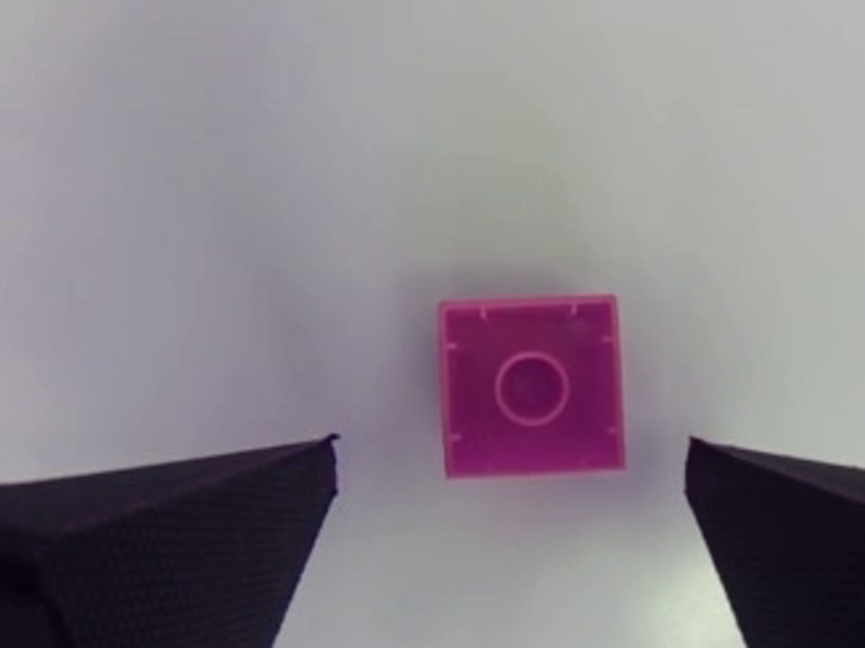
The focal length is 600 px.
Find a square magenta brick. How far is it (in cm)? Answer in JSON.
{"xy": [527, 347], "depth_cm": 10.9}
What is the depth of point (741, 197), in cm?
13.2
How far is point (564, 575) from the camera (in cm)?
12.2
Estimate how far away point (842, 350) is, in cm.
12.8
